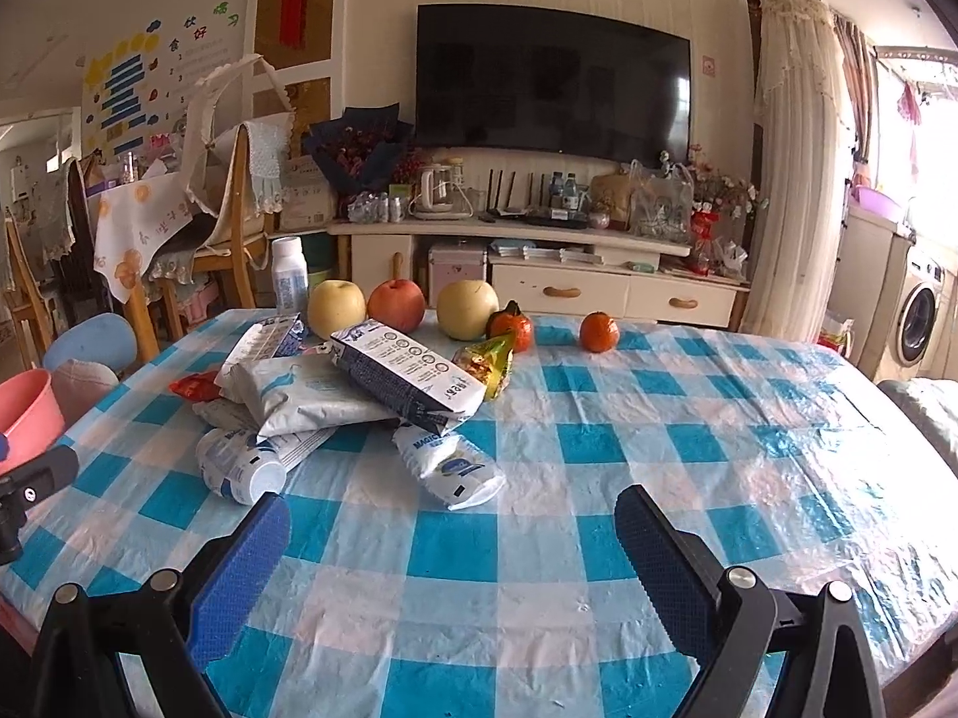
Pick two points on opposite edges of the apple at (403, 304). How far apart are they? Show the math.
True size: about 7.2 cm
Opposite edges: (374, 291), (423, 314)
Apparent size = sqrt((423 - 374)^2 + (314 - 291)^2) = 54 px
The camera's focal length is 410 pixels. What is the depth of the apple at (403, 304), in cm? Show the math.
Distance from the camera = focal length * true size / apparent size = 410 * 7.2 / 54 = 54.7 cm
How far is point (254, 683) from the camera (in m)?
0.150
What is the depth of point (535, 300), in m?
1.525
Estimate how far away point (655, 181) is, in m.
1.332
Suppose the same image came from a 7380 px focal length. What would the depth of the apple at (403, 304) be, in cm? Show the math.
Distance from the camera = focal length * true size / apparent size = 7380 * 7.2 / 54 = 984.0 cm
